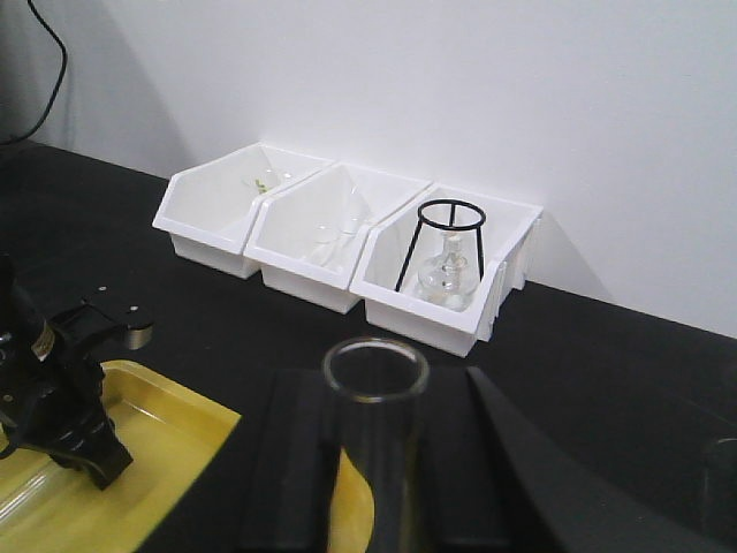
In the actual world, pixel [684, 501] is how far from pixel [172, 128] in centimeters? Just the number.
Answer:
94.4
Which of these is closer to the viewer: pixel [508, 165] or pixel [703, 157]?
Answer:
pixel [703, 157]
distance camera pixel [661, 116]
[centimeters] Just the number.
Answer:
64.7
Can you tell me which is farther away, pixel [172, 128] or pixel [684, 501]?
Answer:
pixel [172, 128]
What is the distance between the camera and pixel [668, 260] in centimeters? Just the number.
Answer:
70.8
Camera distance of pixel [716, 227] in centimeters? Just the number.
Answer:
66.6
